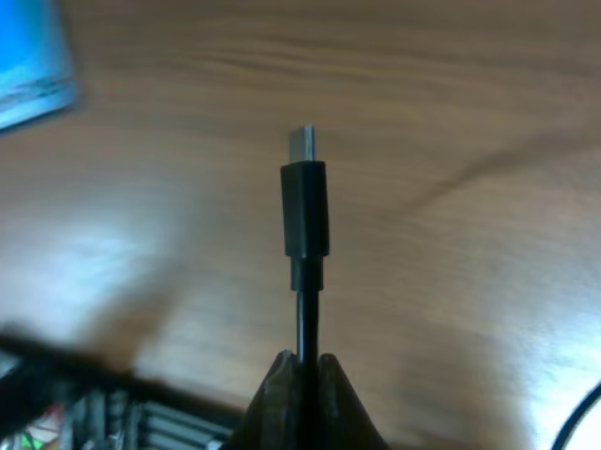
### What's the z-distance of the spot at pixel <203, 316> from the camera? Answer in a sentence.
Relative to the camera, the spot at pixel <203, 316> sits at a depth of 16 in.

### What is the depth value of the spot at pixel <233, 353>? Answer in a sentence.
The distance from the camera to the spot at pixel <233, 353> comes out to 16 in.

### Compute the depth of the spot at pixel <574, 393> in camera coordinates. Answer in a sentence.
From the lens, the spot at pixel <574, 393> is about 12 in away.

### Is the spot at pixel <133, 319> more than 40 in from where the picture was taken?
no

